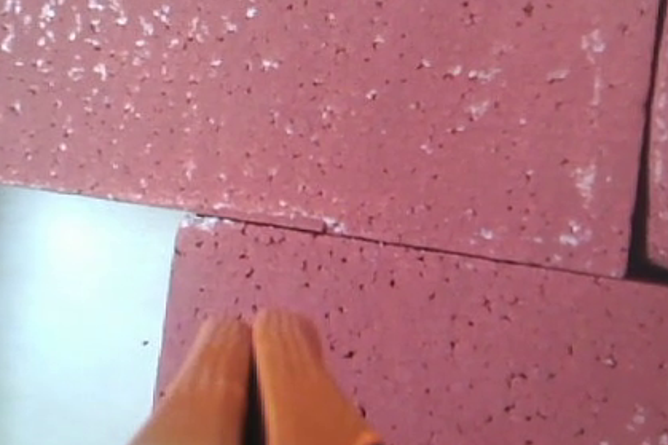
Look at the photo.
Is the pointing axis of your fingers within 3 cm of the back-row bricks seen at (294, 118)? Yes
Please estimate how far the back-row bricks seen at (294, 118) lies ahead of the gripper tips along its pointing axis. 9.5 cm
